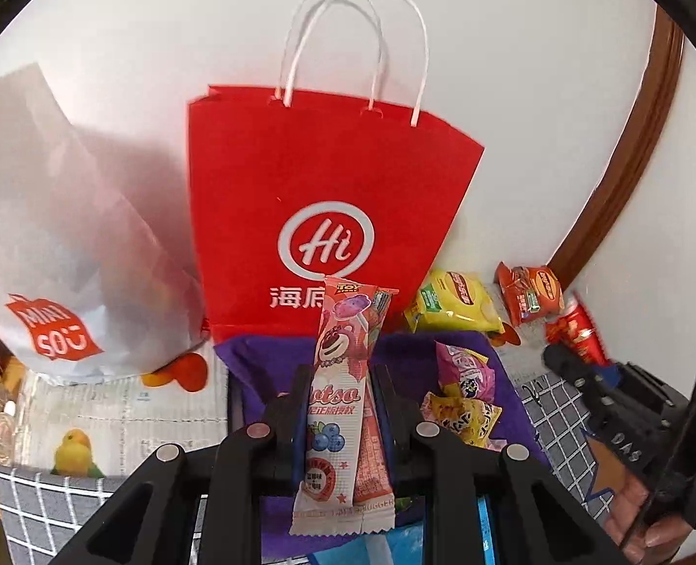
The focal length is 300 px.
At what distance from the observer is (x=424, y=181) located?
23.2cm

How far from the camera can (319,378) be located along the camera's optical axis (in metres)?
0.102

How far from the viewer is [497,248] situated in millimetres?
504

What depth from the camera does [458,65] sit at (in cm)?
25.5

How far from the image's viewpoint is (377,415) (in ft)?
0.307

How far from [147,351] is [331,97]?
30.9 cm

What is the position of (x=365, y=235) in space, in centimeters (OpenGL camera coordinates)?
(1.5, 4.1, -26.2)

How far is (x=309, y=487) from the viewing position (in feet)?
0.250

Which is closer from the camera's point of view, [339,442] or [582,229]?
[339,442]

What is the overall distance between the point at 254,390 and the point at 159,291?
133 millimetres

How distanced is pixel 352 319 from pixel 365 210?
14.2cm

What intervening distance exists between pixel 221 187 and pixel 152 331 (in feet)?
0.515

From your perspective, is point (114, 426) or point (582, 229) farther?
point (582, 229)

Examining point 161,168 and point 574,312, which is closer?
point 574,312

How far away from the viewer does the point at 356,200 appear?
0.770 feet

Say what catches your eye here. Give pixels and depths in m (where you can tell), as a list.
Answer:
- purple cloth (410,353): 0.366 m
- red paper bag (327,211): 0.236 m
- long pink Lotso candy packet (341,397): 0.096 m
- white Miniso plastic bag (54,270)

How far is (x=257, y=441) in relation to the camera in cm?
7.1

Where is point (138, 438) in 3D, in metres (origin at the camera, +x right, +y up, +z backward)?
(-0.212, -0.156, -0.218)
